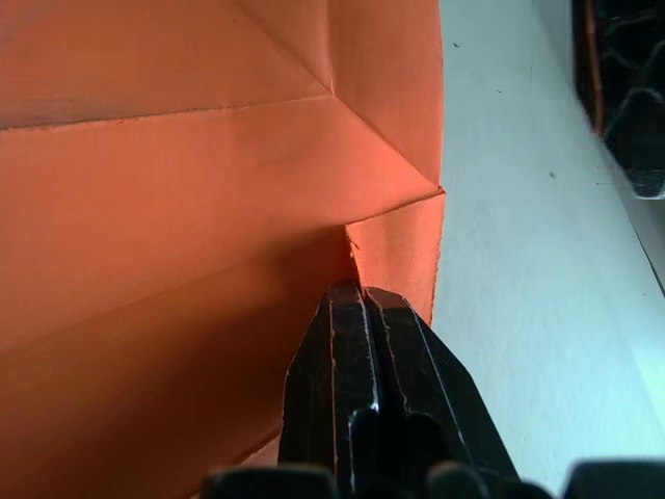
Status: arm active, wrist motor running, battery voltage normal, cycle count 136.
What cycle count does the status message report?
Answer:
The status message reports a cycle count of 136.
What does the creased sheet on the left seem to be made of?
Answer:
It seems to be made of paper or thin card.
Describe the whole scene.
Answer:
A black gripper reaches in from the bottom and meets the edge of a folded orange sheet that fills the left side. A pale surface with a few dark specks lies to the right. Part of a dark object with a patterned surface shows in the top right corner.
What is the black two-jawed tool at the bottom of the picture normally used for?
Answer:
Gripping and holding things
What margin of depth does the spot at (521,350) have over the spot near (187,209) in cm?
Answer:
4.2 centimetres
